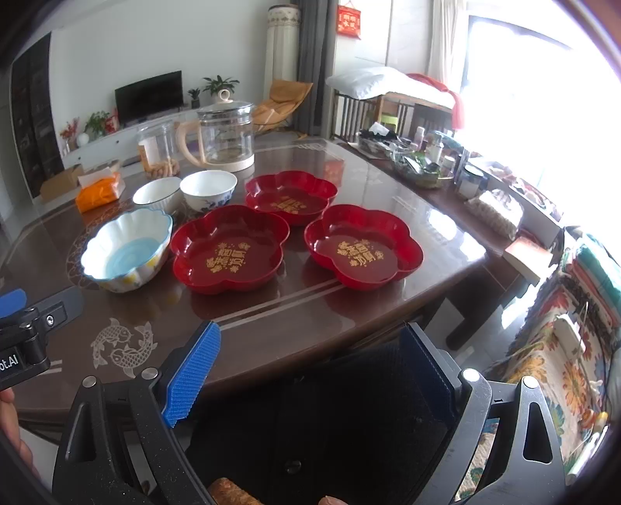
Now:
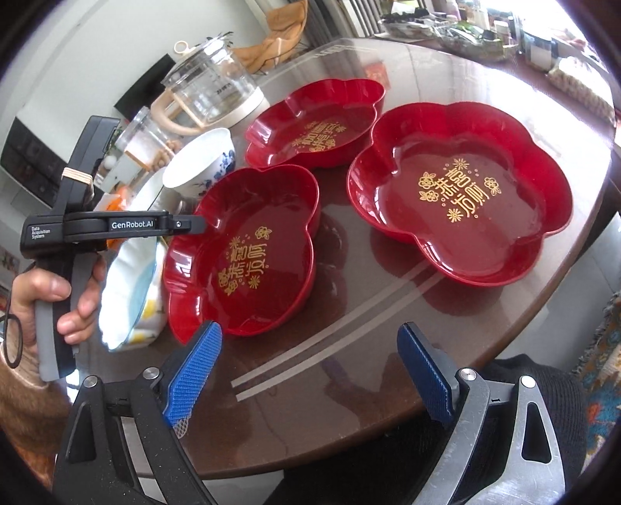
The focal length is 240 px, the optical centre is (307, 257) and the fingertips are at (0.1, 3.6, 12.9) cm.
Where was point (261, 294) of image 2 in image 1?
[238, 275]
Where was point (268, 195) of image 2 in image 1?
[253, 227]
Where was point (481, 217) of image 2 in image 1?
[367, 267]
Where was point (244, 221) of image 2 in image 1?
[232, 236]
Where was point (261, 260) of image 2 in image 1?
[240, 259]
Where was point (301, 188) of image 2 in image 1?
[277, 229]
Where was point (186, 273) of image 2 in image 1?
[184, 251]
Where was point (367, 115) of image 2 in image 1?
[322, 203]
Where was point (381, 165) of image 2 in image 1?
[321, 231]
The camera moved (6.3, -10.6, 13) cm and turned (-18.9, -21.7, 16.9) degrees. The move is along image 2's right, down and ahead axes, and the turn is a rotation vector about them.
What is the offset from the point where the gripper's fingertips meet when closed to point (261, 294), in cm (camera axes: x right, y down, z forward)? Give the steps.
In image 1: (238, 275)
Lens distortion: small
Corrected for the turn = (238, 275) rotated by (18.9, 21.7, -16.9) degrees = (326, 201)
Disparity in y = 201 - 294 = -93 px
Pixels from centre = 201 - 257 = -56 px
Depth = (focal length × move down - pixels from centre × move ahead) / disparity = (240 × (-10.6) - (-56) × 13) / (-93) = (-2544 - (-728)) / (-93) = -1816 / (-93) = 19.5 cm
Right of the camera = (x - centre x) × depth / focal length = (261 - 307) × 19.5 / 240 = -3.7 cm
Down from the camera = (y - centre y) × depth / focal length = (294 - 257) × 19.5 / 240 = 3.0 cm
Offset = (right, down, depth) - fingertips = (-3.7, 3.0, 19.5) - (0.1, 3.6, 12.9) = (-3.8, -0.6, 6.6) cm
If I closed now, would that point be between the fingertips? no
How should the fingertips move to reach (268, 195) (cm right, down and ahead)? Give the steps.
In image 1: (253, 227)
Lens distortion: small
Corrected for the turn = (253, 227) rotated by (18.9, 21.7, -16.9) degrees = (324, 147)
Disparity in x = 324 - 268 = 56 px
Pixels from centre = 324 - 307 = 17 px
Depth = (focal length × move right - pixels from centre × move ahead) / disparity = (240 × 6.3 - 17 × 13) / 56 = (1512 - 221) / 56 = 1291 / 56 = 23.1 cm
Right of the camera ≈ -3.8 cm
Down from the camera ≈ -6.1 cm
Offset = (right, down, depth) - fingertips = (-3.8, -6.1, 23.1) - (0.1, 3.6, 12.9) = (-3.9, -9.7, 10.2) cm
If I closed now, would that point be between the fingertips? no
